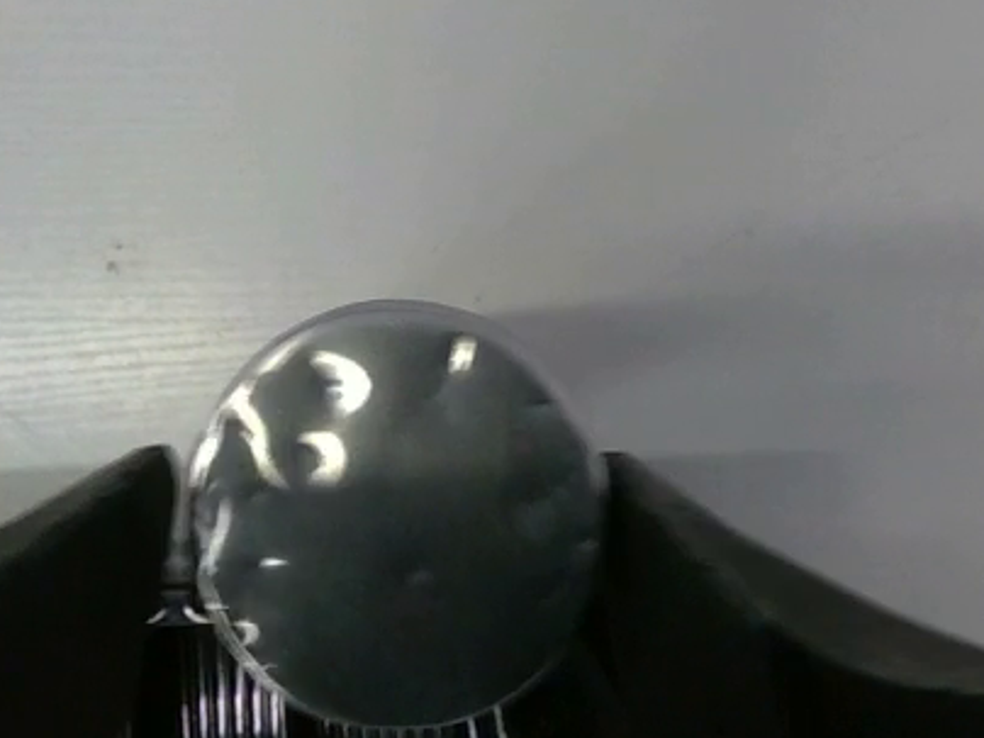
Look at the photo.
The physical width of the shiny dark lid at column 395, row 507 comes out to 54 mm.
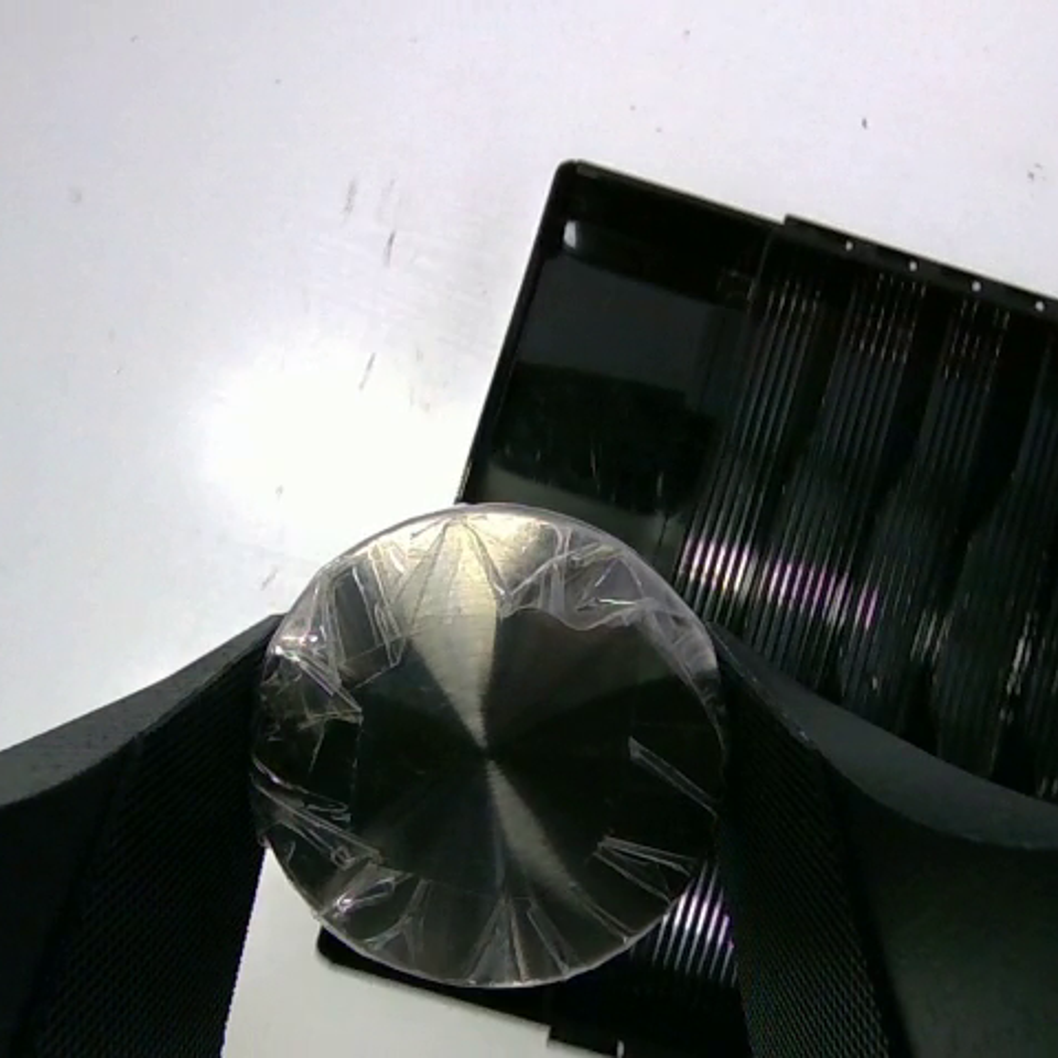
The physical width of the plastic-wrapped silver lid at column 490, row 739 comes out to 64 mm.
